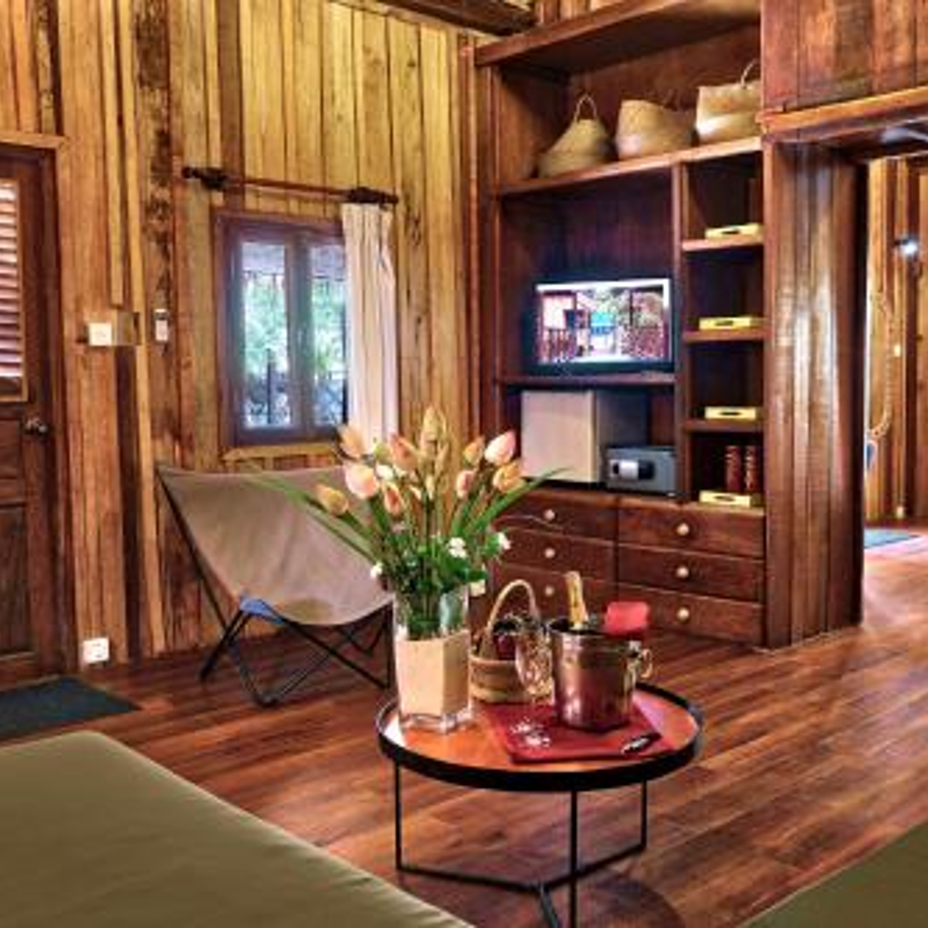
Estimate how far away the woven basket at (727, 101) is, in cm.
464.8
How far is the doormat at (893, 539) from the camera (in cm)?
753.9
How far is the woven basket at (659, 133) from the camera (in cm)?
497.3
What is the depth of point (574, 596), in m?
2.307
